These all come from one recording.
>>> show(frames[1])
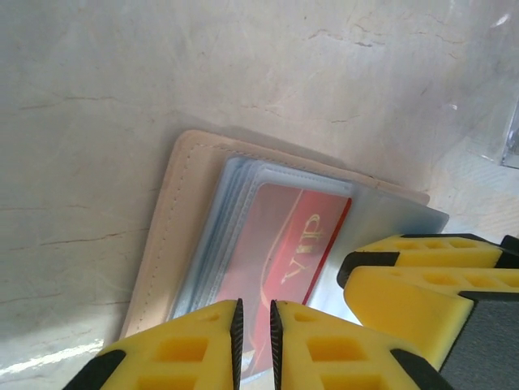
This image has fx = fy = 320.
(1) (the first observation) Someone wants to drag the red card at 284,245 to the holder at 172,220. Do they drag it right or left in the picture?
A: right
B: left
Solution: B
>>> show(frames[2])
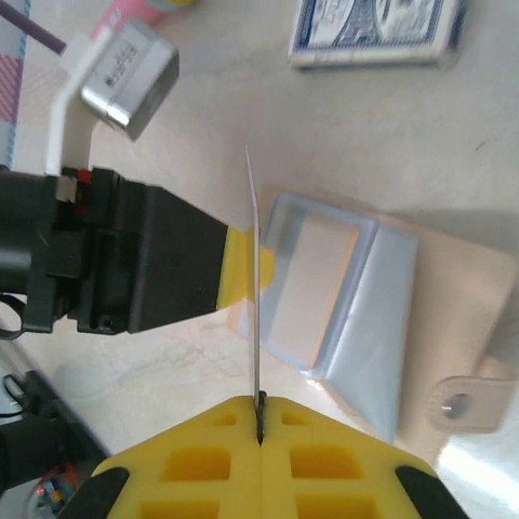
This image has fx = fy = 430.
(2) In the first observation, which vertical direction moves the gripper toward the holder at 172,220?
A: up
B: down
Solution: A
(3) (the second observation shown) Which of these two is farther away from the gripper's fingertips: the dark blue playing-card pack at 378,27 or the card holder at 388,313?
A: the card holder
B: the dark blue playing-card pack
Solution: B
